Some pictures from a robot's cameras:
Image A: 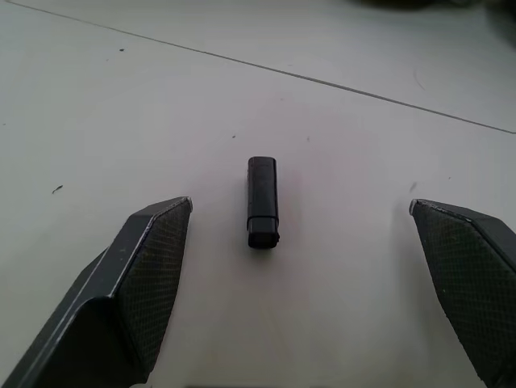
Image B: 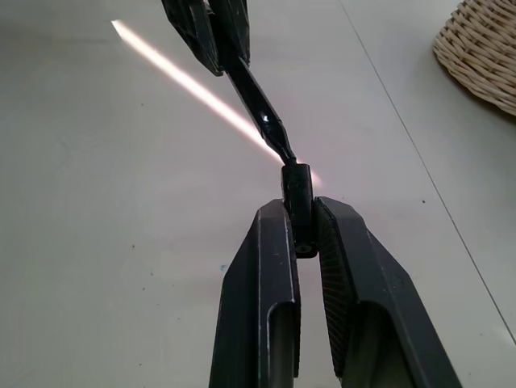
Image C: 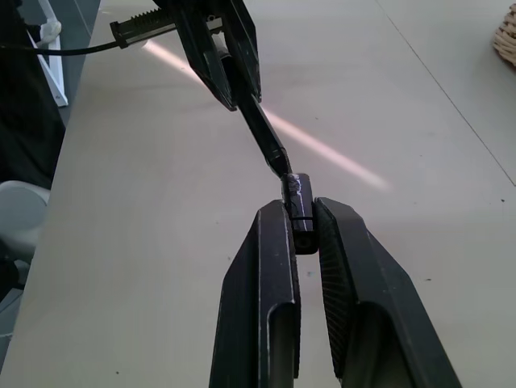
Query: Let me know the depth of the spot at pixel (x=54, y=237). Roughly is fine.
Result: That's 0.23 m.
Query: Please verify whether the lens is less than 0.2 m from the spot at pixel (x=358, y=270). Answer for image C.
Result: yes
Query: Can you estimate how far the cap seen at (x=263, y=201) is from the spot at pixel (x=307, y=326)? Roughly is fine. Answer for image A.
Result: About 0.04 m, straight-line.
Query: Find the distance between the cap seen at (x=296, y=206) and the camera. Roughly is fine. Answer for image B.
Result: Approximately 0.10 m.
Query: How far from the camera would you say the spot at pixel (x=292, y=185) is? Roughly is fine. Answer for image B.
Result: 0.11 m or so.
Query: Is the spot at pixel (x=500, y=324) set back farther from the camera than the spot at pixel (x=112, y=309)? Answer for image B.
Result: yes
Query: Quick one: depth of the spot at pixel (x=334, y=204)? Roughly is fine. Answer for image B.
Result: About 0.09 m.
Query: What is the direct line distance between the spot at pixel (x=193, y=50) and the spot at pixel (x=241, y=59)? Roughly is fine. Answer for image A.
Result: Roughly 0.03 m in a straight line.
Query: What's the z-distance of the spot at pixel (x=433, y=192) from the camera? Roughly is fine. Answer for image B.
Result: Close to 0.28 m.
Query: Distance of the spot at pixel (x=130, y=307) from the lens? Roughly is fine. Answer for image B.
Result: The camera is 0.18 m from the spot at pixel (x=130, y=307).
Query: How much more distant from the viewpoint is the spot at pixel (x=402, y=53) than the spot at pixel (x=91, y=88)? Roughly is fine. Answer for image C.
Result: Around 0.07 m, I think.
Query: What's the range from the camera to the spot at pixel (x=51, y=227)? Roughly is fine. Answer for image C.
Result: Roughly 0.23 m.
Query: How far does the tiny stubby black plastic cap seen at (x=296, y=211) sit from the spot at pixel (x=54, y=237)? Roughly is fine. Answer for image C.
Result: That's roughly 0.20 m.
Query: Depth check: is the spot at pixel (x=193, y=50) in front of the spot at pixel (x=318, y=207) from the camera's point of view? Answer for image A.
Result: no
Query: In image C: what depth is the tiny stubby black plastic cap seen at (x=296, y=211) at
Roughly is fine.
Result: Somewhere near 0.10 m.
